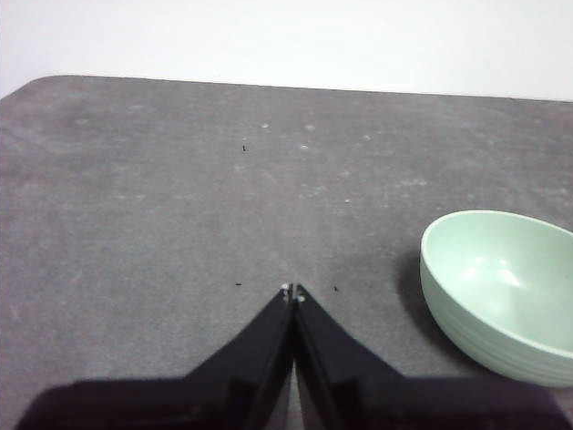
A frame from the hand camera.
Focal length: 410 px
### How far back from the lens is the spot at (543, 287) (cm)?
30.5 centimeters

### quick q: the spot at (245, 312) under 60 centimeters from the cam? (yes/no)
yes

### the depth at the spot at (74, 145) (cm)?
48.5 centimeters

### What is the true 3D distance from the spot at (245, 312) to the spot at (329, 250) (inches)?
3.9 inches

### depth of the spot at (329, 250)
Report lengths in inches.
13.8 inches

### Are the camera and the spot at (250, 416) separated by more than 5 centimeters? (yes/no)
yes

